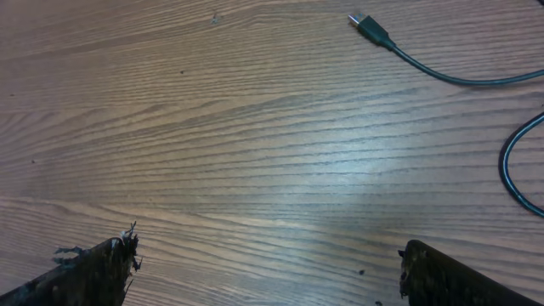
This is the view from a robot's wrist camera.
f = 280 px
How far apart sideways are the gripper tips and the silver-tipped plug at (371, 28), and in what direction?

8.9cm right.

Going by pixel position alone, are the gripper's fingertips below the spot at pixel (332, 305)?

No.

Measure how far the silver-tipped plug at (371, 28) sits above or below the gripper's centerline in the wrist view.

7.0cm up.

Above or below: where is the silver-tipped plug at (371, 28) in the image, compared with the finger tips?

Above.

